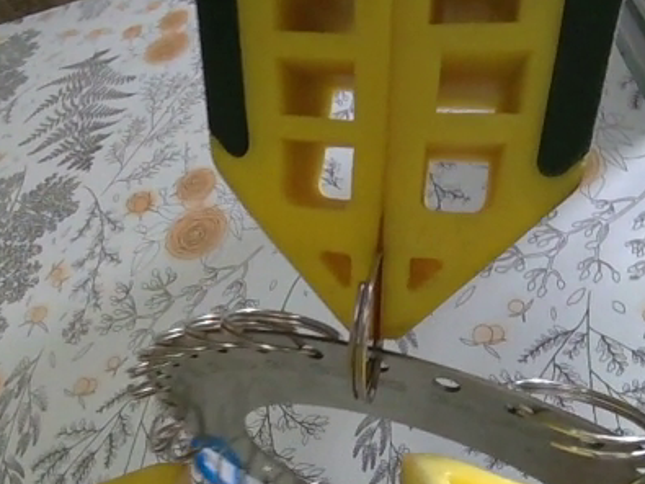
What depth does the camera see point [4, 216] at? Answer in inches. No need to be exact.

17 inches

Roughly how far is point [54, 221] from point [361, 10] in the actual scene? Answer in inches. No need to be exact.

15 inches

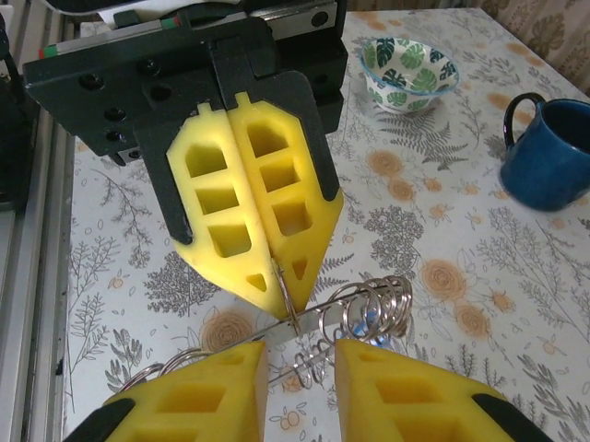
What depth does the camera see point [231, 99] at? Answer in inches. No need to be exact.

4 inches

Roughly how far is point [300, 292] from point [531, 87] in the actual scene? Answer in inches. No need to be exact.

24 inches

